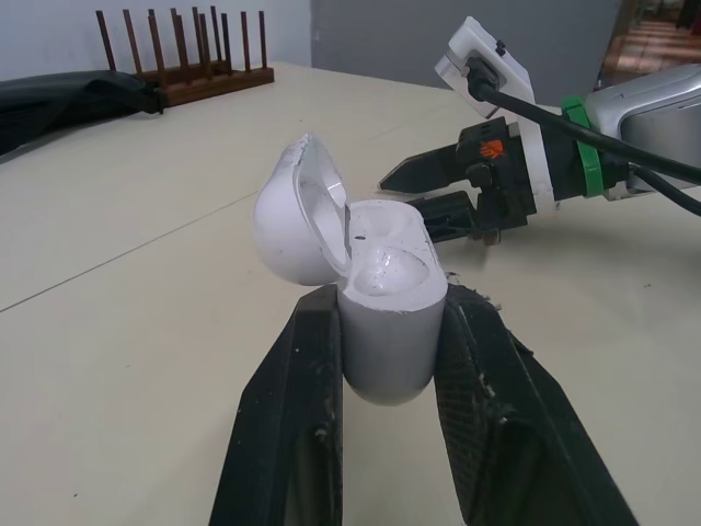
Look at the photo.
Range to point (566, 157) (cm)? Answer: approx. 21.8 centimeters
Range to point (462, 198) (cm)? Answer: approx. 24.1 centimeters
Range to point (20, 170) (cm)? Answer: approx. 36.9 centimeters
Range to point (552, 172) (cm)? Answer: approx. 22.1 centimeters
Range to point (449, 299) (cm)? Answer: approx. 8.0 centimeters
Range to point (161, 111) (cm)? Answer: approx. 52.0 centimeters
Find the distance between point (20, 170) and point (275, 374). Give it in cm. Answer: approx. 42.1 centimeters
